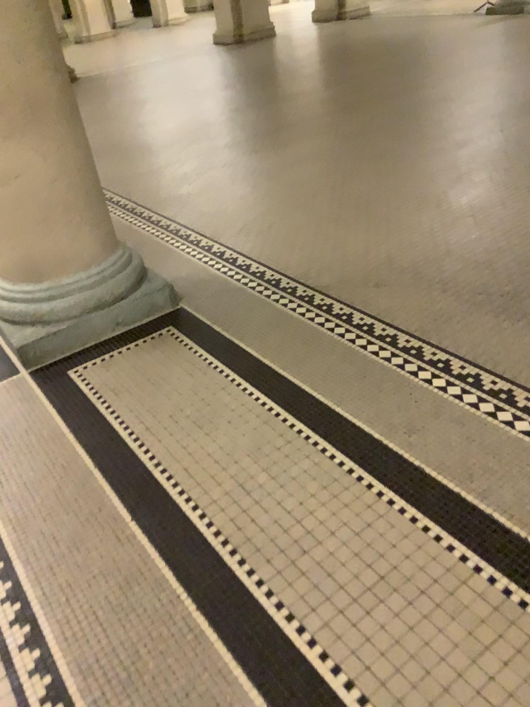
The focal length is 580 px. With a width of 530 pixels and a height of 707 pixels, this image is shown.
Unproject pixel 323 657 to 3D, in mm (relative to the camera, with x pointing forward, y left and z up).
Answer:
(1263, -128, -673)

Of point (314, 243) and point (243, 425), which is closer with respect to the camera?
point (243, 425)

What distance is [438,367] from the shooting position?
2092 mm

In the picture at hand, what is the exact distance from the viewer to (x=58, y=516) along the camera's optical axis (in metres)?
1.72

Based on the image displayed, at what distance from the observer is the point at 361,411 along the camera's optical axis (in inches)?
76.4

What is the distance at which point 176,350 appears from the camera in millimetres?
2406

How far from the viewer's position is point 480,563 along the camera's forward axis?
4.59ft

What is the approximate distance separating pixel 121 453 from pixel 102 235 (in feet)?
3.53

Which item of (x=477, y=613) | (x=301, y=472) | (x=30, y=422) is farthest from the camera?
(x=30, y=422)

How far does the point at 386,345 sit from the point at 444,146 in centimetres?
261

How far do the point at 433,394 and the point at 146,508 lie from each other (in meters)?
1.00

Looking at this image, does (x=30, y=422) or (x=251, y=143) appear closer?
(x=30, y=422)

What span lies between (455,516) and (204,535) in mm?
667

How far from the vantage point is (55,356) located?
2.46 metres

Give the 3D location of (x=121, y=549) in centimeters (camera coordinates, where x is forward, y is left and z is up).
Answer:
(158, 39, -55)

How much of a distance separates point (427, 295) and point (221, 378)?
0.99 metres

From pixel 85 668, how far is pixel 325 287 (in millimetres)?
1850

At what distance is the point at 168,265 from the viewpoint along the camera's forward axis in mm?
3150

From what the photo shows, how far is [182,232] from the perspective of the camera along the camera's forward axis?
353 cm

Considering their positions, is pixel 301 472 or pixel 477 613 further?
pixel 301 472

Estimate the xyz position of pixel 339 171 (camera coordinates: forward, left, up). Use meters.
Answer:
(4.09, -0.53, 1.22)

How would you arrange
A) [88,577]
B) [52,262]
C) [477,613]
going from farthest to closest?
[52,262], [88,577], [477,613]

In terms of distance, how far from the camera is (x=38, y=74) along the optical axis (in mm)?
2094
